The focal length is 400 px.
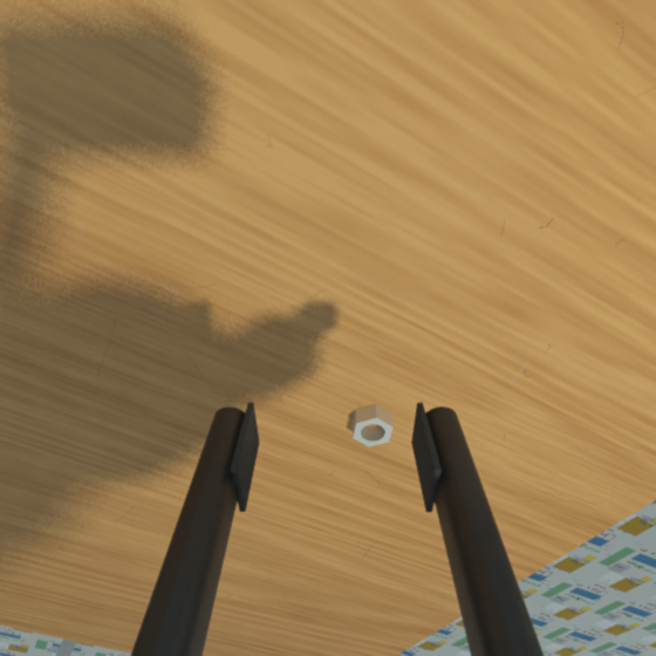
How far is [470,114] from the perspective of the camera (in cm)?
13.7

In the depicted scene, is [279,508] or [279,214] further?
[279,508]

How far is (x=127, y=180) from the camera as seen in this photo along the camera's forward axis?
0.153m

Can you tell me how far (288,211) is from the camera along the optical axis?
0.515ft

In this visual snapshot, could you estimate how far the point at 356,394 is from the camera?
0.683 ft

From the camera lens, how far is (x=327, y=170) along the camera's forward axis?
0.148 metres

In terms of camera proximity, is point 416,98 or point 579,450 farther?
point 579,450

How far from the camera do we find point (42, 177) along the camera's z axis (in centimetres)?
15.3

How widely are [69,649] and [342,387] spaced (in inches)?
83.77

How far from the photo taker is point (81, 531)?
0.287 m

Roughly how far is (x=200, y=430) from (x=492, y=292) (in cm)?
17.0

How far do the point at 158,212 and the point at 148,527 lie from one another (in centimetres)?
23.1

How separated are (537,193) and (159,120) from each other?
0.140 metres

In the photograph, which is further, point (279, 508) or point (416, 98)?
point (279, 508)

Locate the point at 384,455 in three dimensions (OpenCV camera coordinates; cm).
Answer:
(3.3, 7.4, 23.3)

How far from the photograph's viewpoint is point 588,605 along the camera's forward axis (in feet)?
6.456

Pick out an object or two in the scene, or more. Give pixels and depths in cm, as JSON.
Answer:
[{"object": "nut", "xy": [371, 431], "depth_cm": 21.8}]

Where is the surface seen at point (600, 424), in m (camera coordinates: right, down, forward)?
(0.147, 0.052, 0.215)
